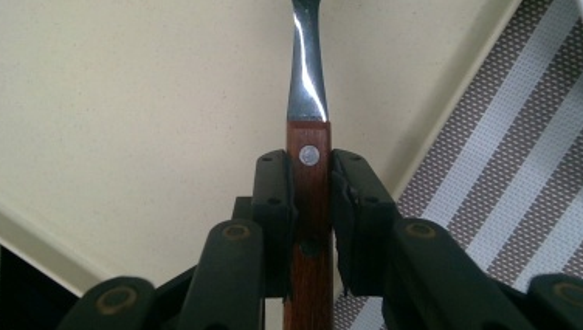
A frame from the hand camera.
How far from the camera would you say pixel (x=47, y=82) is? 6.5 in
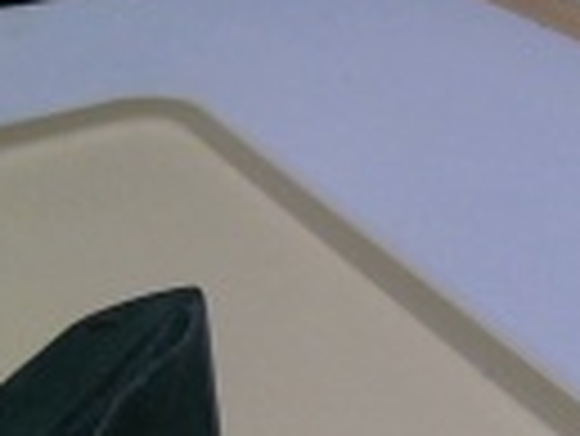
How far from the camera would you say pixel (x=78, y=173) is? 17.8 in
